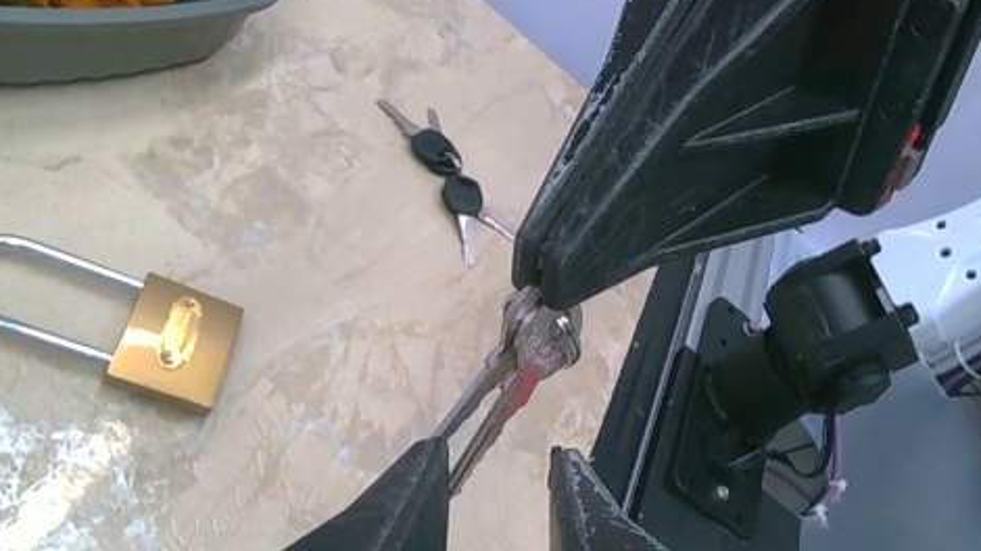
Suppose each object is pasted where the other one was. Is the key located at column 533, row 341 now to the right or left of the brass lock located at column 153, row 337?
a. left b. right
a.
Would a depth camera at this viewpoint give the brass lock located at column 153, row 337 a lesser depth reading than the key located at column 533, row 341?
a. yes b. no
b.
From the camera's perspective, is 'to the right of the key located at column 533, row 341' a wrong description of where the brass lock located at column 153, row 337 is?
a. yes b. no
a.
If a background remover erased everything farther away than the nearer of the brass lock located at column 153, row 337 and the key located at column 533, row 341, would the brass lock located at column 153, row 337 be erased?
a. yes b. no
a.
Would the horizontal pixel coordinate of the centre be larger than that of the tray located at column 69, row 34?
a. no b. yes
b.
